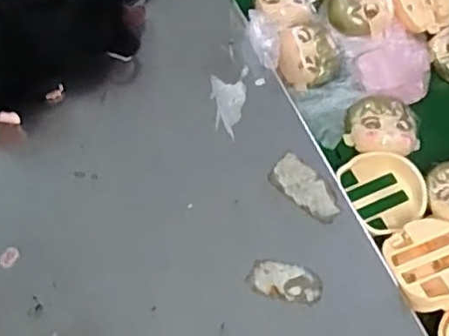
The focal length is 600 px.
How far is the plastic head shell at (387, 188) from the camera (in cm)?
40.1
